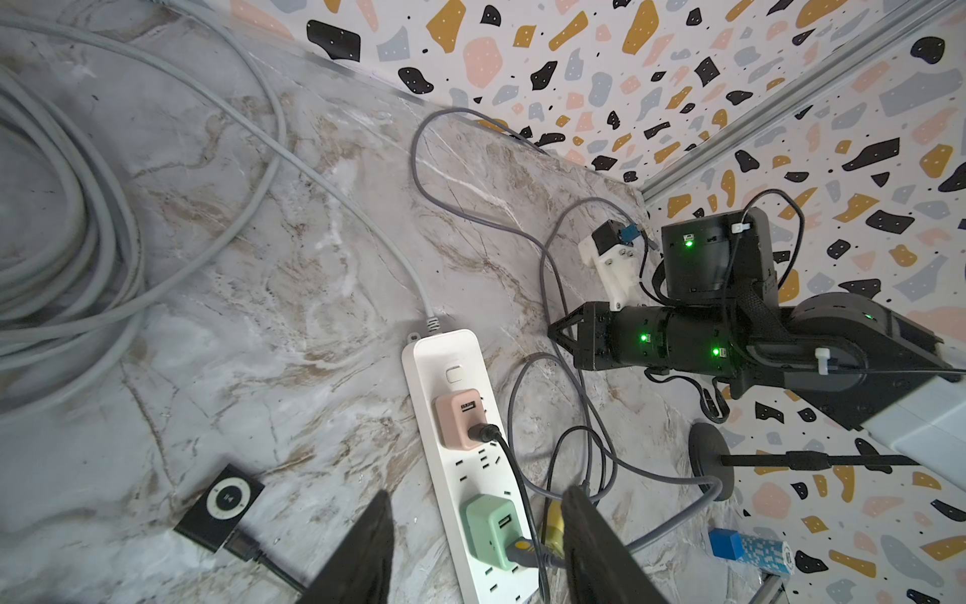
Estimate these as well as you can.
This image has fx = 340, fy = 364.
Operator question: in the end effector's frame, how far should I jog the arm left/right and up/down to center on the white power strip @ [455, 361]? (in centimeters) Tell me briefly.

Move 2.1cm to the left and 9.5cm down.

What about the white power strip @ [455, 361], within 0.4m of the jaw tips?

Yep.

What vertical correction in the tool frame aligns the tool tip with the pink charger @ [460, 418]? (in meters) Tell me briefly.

It's 0.094m down.

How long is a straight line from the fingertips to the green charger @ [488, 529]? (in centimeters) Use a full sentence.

The gap from the gripper tips to the green charger @ [488, 529] is around 18.7cm.

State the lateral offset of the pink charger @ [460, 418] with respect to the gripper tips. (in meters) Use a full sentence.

The sideways correction needed to align the end effector with the pink charger @ [460, 418] is 0.013m to the left.

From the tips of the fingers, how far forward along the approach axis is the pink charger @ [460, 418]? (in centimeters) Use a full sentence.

Counting only the direction the gripper points, the pink charger @ [460, 418] is ahead of the jaw tips by 13.4cm.

